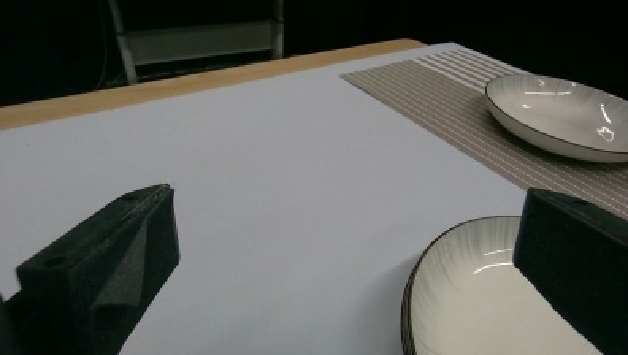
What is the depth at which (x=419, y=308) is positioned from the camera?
184 mm

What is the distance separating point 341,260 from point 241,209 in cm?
8.8

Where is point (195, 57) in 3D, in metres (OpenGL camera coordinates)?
(-0.570, 0.577, -1.656)

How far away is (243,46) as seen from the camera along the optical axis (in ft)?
5.726

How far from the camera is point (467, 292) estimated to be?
211 mm

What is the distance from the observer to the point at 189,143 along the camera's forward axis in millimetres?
335

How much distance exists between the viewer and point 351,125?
0.384 meters

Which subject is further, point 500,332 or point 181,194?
point 181,194

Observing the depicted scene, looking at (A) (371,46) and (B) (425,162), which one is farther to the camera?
(A) (371,46)

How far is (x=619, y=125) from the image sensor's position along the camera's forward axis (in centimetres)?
42.2

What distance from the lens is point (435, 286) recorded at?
0.660 feet

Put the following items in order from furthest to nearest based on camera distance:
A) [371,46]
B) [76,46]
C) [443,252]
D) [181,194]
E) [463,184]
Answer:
[76,46], [371,46], [463,184], [181,194], [443,252]

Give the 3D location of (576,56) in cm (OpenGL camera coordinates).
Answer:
(56.0, 25.9, -73.7)

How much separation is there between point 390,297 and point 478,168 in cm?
18.5

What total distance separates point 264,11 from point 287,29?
0.537ft

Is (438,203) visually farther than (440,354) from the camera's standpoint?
Yes

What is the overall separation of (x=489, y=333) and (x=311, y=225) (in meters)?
0.133

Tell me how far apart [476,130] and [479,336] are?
26.6cm

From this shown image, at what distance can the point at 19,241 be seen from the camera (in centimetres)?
22.7

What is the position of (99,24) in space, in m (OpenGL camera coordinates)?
(-0.890, 0.634, -1.413)

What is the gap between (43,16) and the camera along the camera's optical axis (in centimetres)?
122.9

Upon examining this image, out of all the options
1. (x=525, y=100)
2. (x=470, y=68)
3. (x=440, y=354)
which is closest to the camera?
(x=440, y=354)

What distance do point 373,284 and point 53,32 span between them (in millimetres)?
1589
